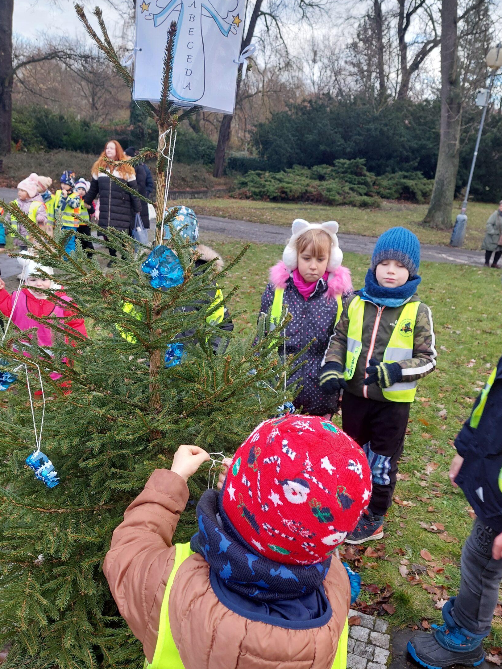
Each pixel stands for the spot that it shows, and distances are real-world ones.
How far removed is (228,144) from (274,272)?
3125 centimetres

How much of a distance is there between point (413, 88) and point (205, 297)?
40.5 metres

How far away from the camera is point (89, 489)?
1.94m

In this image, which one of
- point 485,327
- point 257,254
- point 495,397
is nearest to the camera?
point 495,397

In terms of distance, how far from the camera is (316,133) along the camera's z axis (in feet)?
90.4

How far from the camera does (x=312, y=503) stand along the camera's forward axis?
42.7 inches

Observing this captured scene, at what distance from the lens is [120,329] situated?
6.32ft

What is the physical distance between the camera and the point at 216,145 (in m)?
30.9

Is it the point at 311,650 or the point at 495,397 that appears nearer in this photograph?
the point at 311,650

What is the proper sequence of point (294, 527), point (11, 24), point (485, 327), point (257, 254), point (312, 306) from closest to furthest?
point (294, 527) < point (312, 306) < point (485, 327) < point (257, 254) < point (11, 24)

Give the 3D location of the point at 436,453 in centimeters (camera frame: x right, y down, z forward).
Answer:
(179, 115, 478)

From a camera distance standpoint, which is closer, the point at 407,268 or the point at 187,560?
the point at 187,560

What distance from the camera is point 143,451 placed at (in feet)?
6.55

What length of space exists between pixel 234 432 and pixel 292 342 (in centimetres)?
135

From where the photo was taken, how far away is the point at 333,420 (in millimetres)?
5299

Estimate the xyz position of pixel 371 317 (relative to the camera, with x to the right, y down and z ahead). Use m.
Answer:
(0.75, -0.11, 3.11)

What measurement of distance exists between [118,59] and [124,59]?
353mm

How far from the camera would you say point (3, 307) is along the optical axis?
12.7 feet

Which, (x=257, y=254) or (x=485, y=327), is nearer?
(x=485, y=327)

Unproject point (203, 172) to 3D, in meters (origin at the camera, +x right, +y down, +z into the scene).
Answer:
(-2.53, -8.65, 26.83)

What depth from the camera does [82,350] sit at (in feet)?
6.72

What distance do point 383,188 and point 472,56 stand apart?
851 cm

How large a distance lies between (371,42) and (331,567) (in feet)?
114
